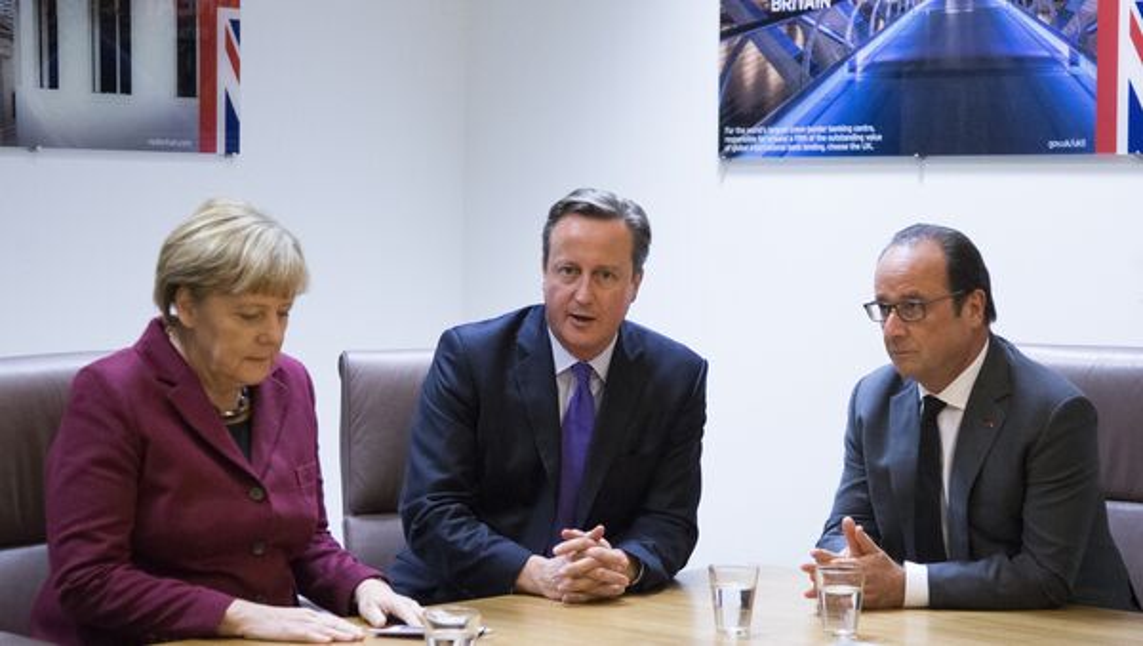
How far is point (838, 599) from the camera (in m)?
2.709
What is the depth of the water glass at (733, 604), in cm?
272.9
